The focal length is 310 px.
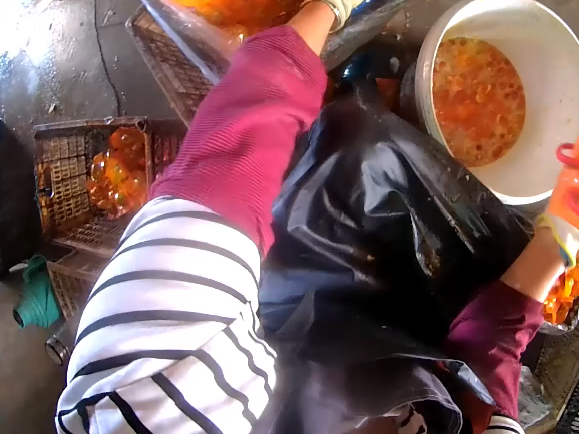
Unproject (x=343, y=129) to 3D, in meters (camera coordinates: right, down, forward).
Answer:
(0.052, -0.086, 0.292)

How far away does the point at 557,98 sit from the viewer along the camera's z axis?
365 millimetres

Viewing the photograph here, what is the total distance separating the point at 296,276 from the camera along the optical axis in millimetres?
355

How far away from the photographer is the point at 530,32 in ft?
1.09

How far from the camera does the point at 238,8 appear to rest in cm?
40.3

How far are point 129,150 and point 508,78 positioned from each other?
0.91m

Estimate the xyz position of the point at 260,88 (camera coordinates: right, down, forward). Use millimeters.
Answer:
(-26, -101, 230)

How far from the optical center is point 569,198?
9.39 inches

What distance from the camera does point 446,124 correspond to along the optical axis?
52.5cm

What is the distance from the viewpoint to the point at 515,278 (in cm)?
26.7

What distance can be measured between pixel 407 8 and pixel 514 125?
1.251 ft

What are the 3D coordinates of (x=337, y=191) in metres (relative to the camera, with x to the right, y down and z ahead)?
(0.048, -0.025, 0.303)

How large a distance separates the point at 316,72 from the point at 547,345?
1.19 m

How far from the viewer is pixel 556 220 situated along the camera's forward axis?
236 millimetres

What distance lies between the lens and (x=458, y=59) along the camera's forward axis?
48.4 centimetres
